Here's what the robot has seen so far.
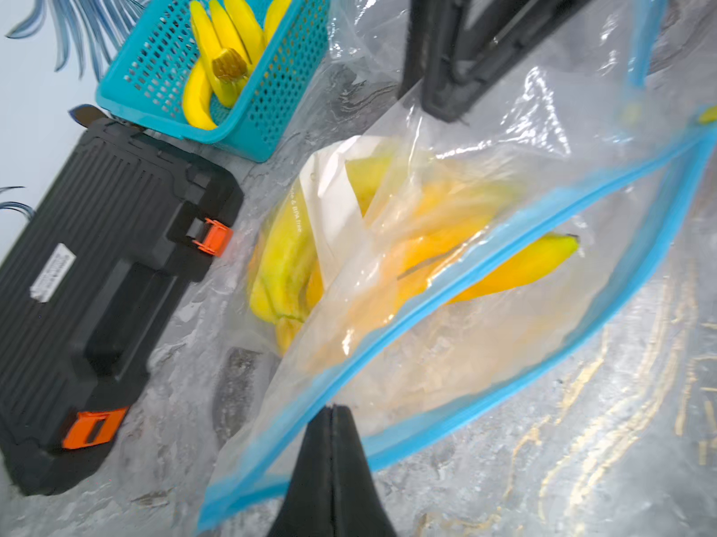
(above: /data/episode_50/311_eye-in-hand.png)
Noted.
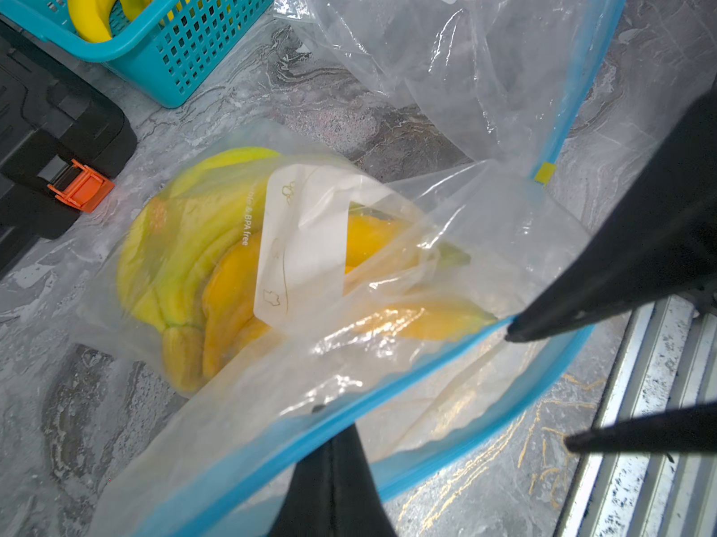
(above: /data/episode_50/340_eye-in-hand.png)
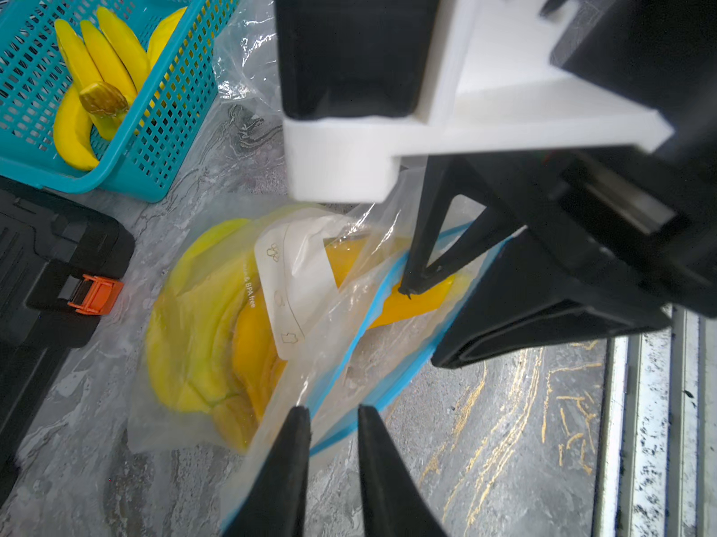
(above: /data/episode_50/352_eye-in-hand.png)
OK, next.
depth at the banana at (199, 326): 224 mm.
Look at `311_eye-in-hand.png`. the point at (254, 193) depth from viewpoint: 379 mm.
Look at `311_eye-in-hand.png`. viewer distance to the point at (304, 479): 68 mm.
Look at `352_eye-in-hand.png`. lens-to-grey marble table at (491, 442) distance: 264 mm.
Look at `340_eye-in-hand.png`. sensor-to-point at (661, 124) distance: 328 mm.
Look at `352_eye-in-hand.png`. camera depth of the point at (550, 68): 72 mm.
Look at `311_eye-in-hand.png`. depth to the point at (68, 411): 281 mm.
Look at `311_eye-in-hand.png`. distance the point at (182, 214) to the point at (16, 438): 267 mm.
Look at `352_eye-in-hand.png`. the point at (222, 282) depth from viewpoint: 225 mm.
